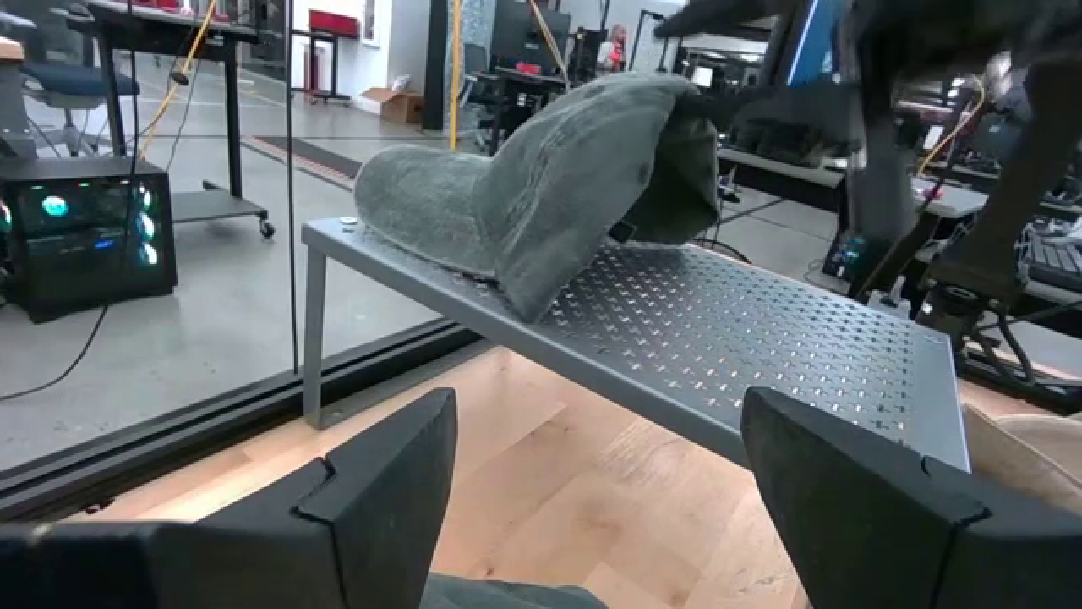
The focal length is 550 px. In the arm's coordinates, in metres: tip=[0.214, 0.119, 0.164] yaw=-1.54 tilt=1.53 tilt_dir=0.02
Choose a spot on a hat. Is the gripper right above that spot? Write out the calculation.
Hat: at (606, 163)
Where the gripper would land: below the image
Offset right in the image ~ 0.011 m
Offset up in the image ~ 0.160 m
Image right, in the arm's axes = (cos(yaw), sin(yaw)) = (cos(-1.54), sin(-1.54)) = (0.031, -1.000)
Image up, in the arm's axes = (-sin(yaw), cos(yaw)) = (1.000, 0.031)
Move = offset right * image right + offset up * image up = 0.011 * (0.031, -1.000) + 0.160 * (1.000, 0.031) = (0.160, -0.006) m
Target = tip + move = (0.214, 0.119) + (0.160, -0.006) = (0.374, 0.113) m
Length of the move = sqrt(0.160**2 + (-0.006)**2) = 0.160 m
Lined up (within 0.02 m)? 0.160 >= 0.02, so no
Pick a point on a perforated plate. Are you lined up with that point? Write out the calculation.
Perforated plate: at (673, 329)
Where the gripper would land: below the image
Offset right in the image ~ 0.060 m
Offset up in the image ~ 0.149 m
Image right, in the arm's axes = (cos(yaw), sin(yaw)) = (cos(-1.54), sin(-1.54)) = (0.031, -1.000)
Image up, in the arm's axes = (-sin(yaw), cos(yaw)) = (1.000, 0.031)
Move = offset right * image right + offset up * image up = 0.060 * (0.031, -1.000) + 0.149 * (1.000, 0.031) = (0.151, -0.055) m
Target = tip + move = (0.214, 0.119) + (0.151, -0.055) = (0.365, 0.064) m
Length of the move = sqrt(0.151**2 + (-0.055)**2) = 0.161 m
Lined up (within 0.02 m)? 0.161 >= 0.02, so no
